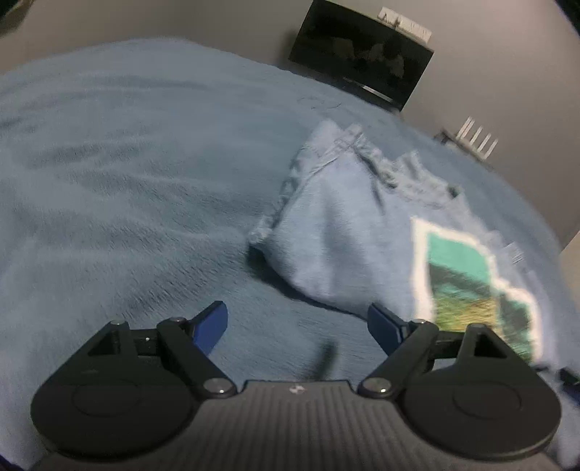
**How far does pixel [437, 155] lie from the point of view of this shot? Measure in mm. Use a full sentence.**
Along the camera's viewing axis, pixel [437, 155] is 659mm out.

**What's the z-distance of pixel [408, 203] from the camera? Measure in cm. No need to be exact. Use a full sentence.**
Relative to the camera, pixel [408, 203] sits at a depth of 34cm.

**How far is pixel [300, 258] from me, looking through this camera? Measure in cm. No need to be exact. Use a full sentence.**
The camera is separated from pixel [300, 258] by 19cm.

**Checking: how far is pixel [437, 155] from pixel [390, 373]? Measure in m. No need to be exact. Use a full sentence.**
Taking depth into account, pixel [437, 155] and pixel [390, 373] are 0.76m apart.

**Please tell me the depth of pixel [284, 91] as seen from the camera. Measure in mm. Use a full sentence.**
In camera coordinates, pixel [284, 91] has a depth of 516mm.

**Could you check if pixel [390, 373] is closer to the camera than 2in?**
No.

